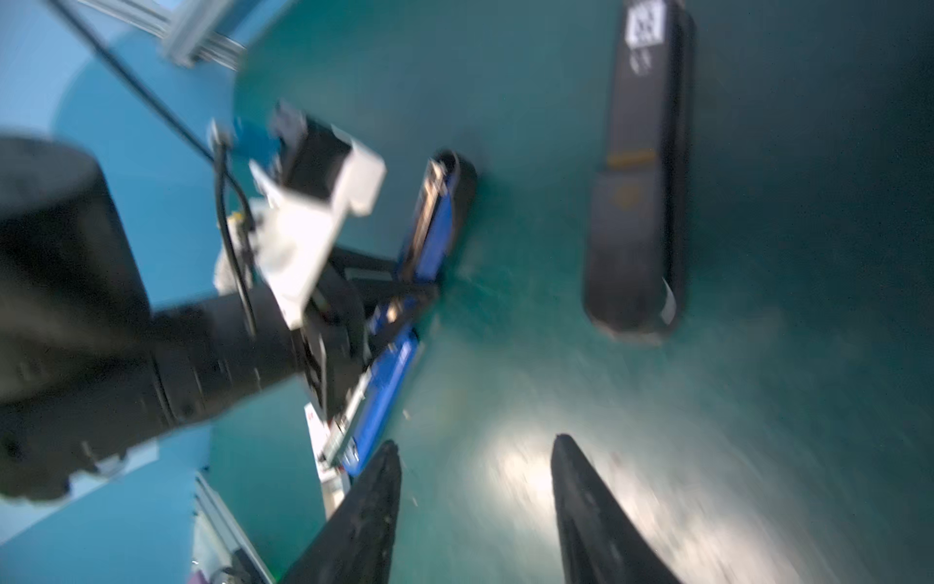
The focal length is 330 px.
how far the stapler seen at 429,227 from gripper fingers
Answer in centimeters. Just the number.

15.6

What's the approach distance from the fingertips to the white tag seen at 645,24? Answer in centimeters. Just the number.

10.7

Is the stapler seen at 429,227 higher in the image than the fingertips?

yes

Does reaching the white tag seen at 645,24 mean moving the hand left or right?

right

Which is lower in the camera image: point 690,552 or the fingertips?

point 690,552

